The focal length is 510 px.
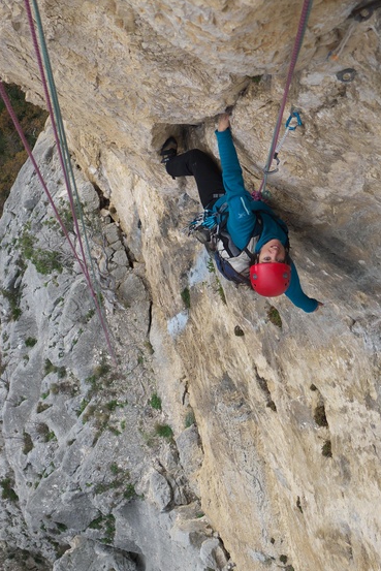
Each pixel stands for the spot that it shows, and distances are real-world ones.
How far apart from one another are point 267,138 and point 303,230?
4.75 feet

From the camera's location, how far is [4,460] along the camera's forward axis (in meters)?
15.8

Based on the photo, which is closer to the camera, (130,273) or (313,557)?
(313,557)

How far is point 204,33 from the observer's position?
150 inches

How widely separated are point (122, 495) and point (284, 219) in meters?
8.43

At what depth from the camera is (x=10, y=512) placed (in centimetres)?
1614

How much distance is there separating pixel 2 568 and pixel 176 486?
11.4 meters

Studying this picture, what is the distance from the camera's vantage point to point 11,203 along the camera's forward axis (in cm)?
1624

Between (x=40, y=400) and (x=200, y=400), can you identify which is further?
(x=40, y=400)

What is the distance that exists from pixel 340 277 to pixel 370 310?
49 cm

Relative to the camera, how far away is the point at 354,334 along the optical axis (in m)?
5.74

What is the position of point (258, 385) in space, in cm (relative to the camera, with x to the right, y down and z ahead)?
(106, 155, 792)

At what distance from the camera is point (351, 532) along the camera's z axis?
6.25 m

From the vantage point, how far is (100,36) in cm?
511

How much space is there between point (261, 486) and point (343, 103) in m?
6.84

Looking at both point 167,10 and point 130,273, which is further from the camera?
point 130,273

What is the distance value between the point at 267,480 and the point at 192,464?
9.40 feet

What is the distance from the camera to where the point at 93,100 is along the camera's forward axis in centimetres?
659

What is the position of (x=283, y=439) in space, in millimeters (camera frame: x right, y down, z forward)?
(1382, 2285, 7605)

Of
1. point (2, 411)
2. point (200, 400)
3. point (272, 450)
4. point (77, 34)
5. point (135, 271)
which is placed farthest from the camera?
point (2, 411)

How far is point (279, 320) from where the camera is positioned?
686 cm

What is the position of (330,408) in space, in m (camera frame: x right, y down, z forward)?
(1.74, 1.52, 6.33)

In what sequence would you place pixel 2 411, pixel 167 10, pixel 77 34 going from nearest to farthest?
pixel 167 10
pixel 77 34
pixel 2 411
